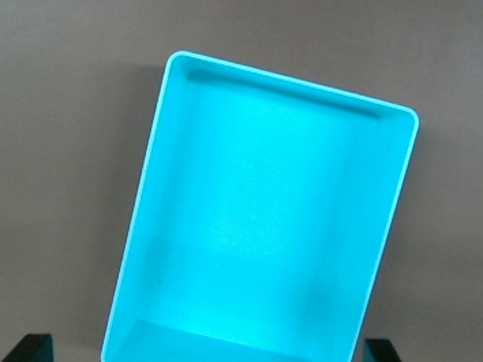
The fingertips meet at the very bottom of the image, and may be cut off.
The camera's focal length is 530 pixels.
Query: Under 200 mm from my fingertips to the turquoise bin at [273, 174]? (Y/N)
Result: N
